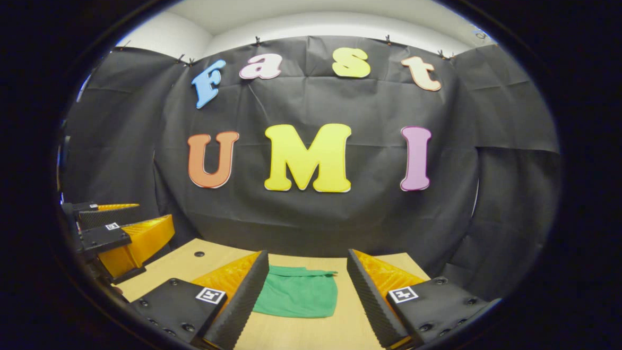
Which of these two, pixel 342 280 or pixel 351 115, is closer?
pixel 342 280

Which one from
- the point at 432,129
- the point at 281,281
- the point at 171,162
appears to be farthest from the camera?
the point at 171,162

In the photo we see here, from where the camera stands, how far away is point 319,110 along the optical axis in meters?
0.70

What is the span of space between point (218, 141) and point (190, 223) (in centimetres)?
52.8

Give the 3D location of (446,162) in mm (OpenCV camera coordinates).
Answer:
(653, -73, 621)

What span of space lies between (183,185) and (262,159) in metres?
0.49

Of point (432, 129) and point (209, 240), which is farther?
point (209, 240)

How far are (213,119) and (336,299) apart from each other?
102.1 cm

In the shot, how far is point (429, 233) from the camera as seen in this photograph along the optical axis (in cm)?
64.0

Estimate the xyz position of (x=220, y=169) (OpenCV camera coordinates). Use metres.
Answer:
(-0.416, -0.030, 0.704)

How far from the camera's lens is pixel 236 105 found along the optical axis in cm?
71.5

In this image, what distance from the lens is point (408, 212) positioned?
644 millimetres

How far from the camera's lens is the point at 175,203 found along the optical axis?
2.344ft

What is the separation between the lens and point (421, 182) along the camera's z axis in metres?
0.63

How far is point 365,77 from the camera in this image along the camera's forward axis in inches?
27.61

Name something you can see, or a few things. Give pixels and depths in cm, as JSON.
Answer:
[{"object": "shirt", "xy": [297, 298], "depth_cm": 40.1}]

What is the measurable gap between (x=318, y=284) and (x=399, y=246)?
43.9 cm

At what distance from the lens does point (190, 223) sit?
28.35 inches
